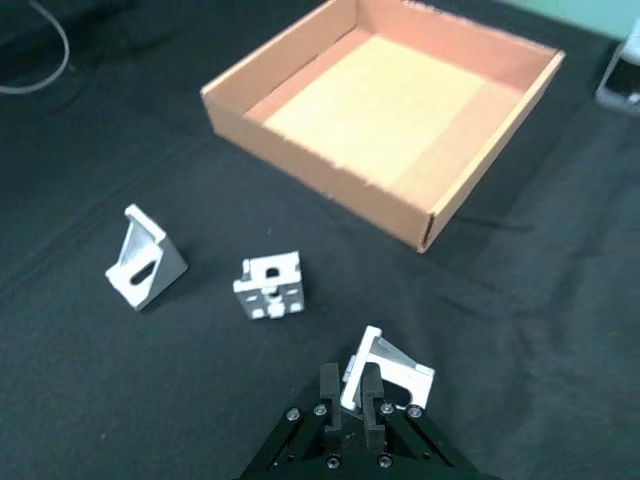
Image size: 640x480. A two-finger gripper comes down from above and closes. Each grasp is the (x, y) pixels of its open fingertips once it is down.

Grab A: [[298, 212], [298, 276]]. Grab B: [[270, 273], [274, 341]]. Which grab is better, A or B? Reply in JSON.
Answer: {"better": "B", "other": "misses"}

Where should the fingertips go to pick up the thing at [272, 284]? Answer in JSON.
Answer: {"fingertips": [[269, 346], [275, 270]]}

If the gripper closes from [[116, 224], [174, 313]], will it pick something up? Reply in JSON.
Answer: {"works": true}

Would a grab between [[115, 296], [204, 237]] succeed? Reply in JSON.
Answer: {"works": true}

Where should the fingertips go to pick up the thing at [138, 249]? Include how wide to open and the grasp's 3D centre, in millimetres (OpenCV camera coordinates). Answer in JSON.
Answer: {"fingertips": [[120, 241], [169, 294]], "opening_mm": 56, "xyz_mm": [-110, 16, 246]}

